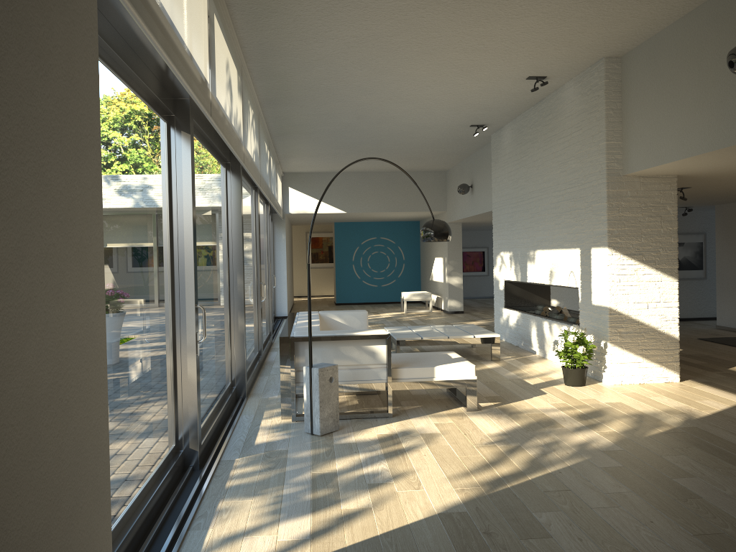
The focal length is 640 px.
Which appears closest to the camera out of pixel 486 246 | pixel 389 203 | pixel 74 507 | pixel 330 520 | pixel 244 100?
pixel 74 507

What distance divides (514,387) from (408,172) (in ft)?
27.0

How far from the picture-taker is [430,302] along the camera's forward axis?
1412 centimetres

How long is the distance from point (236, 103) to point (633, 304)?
13.1ft

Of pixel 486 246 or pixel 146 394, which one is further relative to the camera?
pixel 486 246

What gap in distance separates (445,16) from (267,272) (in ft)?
17.4

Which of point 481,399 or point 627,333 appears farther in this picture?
point 627,333

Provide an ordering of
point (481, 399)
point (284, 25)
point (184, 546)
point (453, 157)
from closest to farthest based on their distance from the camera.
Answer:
1. point (184, 546)
2. point (284, 25)
3. point (481, 399)
4. point (453, 157)

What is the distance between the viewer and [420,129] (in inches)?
358

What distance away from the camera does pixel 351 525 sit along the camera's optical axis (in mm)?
2943

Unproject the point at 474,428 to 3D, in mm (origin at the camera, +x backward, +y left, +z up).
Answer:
(-4551, -757, -1149)

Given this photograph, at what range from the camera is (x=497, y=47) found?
5.56m

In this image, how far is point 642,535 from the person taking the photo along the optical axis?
9.10ft

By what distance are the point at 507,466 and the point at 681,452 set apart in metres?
1.12

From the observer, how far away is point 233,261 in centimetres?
567

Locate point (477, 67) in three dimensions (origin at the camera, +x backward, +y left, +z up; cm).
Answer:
(-614, -106, 193)

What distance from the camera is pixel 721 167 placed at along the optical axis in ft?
18.0

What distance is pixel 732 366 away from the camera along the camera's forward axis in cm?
679

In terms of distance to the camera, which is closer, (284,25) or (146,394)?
(146,394)

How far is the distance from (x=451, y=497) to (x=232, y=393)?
8.89 feet

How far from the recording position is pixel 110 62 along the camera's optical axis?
268cm

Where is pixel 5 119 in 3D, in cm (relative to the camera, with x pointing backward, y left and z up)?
(-129, 73, 30)

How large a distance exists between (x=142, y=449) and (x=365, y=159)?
2740mm
